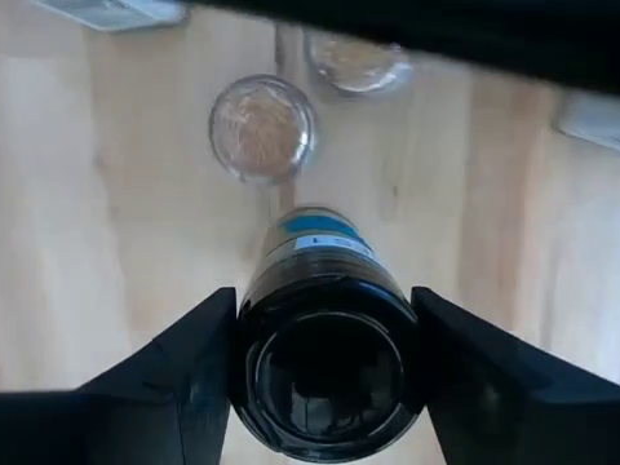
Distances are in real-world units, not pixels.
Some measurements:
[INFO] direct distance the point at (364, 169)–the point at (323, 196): 2.4 centimetres
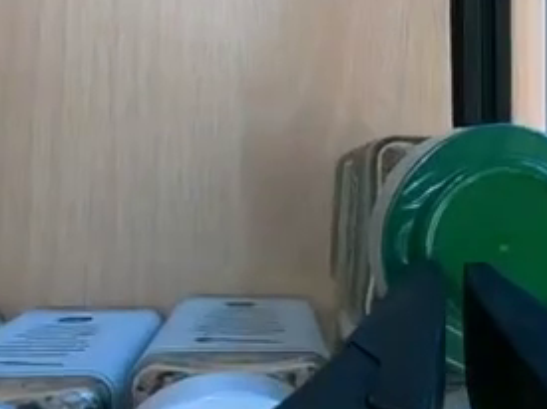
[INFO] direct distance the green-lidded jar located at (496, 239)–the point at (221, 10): 13.2 centimetres
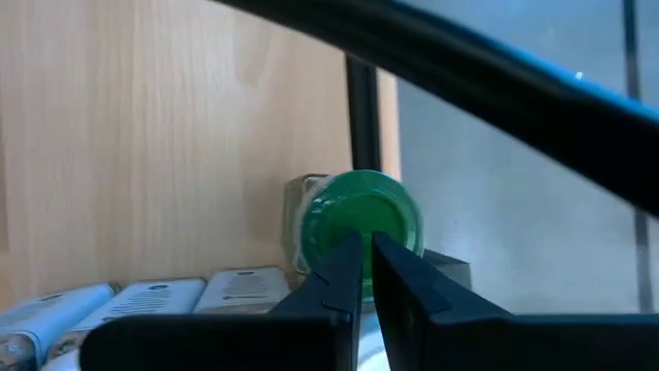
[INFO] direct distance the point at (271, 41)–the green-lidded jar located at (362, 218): 14.7 centimetres
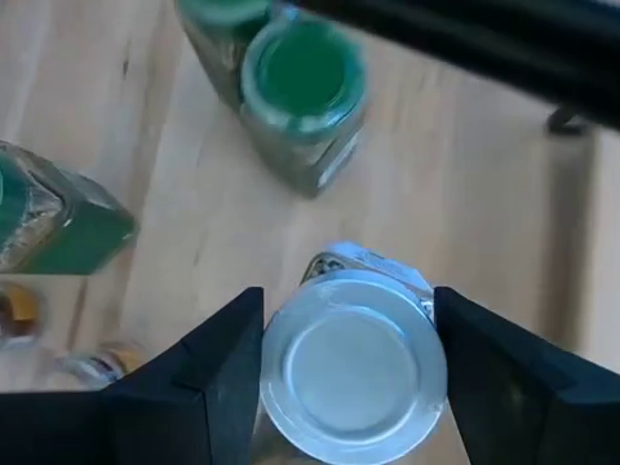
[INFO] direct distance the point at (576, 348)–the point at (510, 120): 13.8 centimetres
